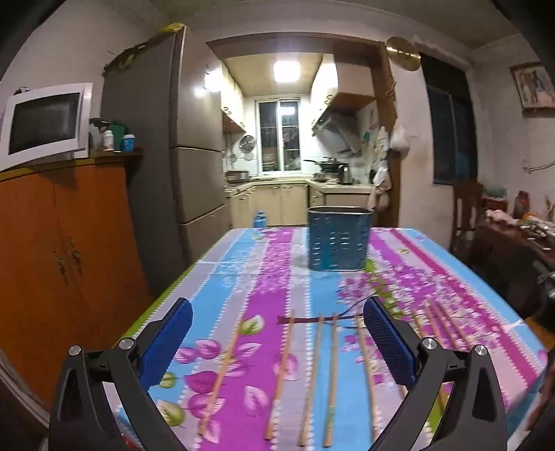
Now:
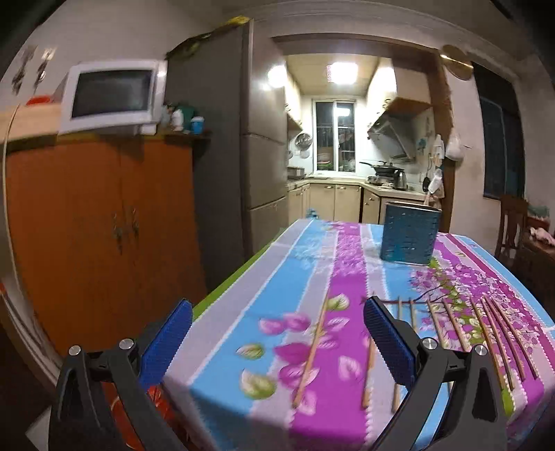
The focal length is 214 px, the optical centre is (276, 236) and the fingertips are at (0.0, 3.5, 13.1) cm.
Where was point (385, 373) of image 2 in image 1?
[295, 402]
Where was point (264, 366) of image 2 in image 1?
[176, 394]
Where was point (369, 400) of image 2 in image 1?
[273, 431]
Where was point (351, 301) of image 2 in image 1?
[267, 323]
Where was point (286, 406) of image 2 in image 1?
[194, 434]
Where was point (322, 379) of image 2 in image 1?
[227, 409]
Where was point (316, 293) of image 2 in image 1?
[231, 316]
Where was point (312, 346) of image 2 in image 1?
[219, 375]
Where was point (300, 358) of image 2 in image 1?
[208, 387]
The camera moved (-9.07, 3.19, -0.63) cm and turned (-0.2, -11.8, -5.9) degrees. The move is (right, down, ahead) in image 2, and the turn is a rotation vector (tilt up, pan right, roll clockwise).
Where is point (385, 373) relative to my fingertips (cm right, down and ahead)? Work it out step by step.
In image 1: (295, 402)
Lens distortion: too large to triangulate
Depth by eye ≈ 19.3 cm
Right of the camera ≈ 13.0 cm
Down from the camera ≈ 16.5 cm
Offset = (right, down, depth) - fingertips = (13.0, 16.5, 19.3) - (0.0, 3.5, 13.1) = (13.0, 13.0, 6.2) cm
Is that point where the fingertips would close? no
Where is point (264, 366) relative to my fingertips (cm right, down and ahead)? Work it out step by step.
In image 1: (176, 394)
Lens distortion: too large to triangulate
Depth by eye ≈ 22.4 cm
Right of the camera ≈ -1.5 cm
Down from the camera ≈ 15.6 cm
Offset = (right, down, depth) - fingertips = (-1.5, 15.6, 22.4) - (0.0, 3.5, 13.1) = (-1.5, 12.1, 9.3) cm
Is that point where the fingertips would close? no
